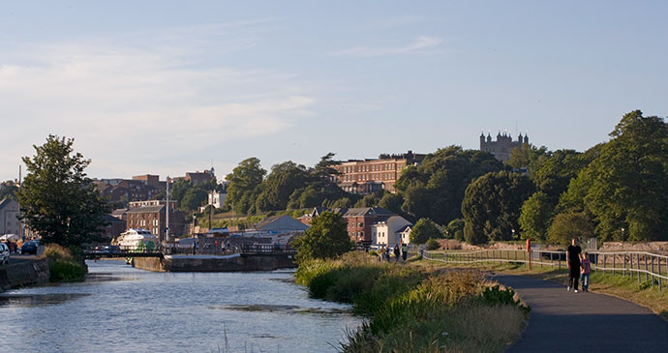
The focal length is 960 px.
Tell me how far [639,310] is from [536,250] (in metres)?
30.2

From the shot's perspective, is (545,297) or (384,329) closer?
(384,329)

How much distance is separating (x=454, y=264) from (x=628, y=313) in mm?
44678

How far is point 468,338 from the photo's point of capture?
21.2 metres

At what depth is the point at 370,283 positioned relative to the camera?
165 ft

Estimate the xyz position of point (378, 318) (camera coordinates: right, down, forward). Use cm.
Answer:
(132, 427, 2883)

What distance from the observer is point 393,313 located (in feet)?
91.5

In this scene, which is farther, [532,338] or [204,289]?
[204,289]

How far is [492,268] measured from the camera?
62969 millimetres

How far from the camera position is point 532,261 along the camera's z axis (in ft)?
190

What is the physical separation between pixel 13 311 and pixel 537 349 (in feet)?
97.5

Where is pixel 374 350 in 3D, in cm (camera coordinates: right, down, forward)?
(89, 387, 2133)

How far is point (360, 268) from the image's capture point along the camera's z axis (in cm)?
5606

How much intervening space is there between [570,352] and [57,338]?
20177mm

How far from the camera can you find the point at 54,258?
78312 mm

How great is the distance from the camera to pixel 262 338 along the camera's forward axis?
111 ft

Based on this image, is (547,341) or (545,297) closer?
(547,341)

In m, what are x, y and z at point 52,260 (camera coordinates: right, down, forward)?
(-22.51, 6.74, 76.88)

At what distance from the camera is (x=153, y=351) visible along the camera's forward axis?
101ft

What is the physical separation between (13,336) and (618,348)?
22.5m

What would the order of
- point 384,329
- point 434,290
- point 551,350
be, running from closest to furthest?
point 551,350
point 384,329
point 434,290

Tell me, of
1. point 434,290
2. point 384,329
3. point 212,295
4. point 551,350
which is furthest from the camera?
point 212,295

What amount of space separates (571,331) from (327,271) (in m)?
38.1
